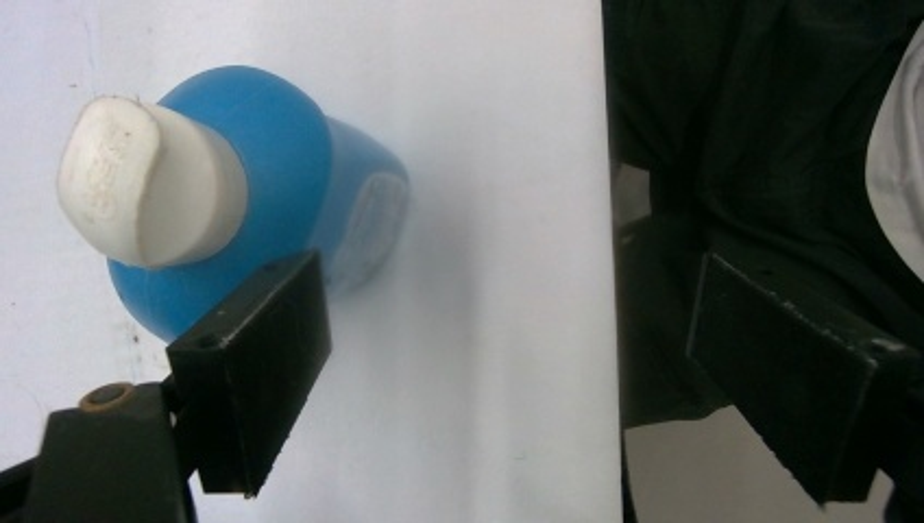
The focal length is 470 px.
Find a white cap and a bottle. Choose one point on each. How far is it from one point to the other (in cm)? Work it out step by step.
White cap: pixel (151, 181), depth ≈ 8.5 cm
Bottle: pixel (216, 179), depth ≈ 9.5 cm
Difference in the image plane ≈ 0.7 cm
Depth difference = 9.5 − 8.5 = 1.0 cm
Total distance = √(difference in the image plane² + depth difference²) = √(0.7² + 1.0²) = 1.2 cm
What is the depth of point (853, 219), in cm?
36.4
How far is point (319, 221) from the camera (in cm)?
12.7
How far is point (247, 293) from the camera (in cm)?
8.1
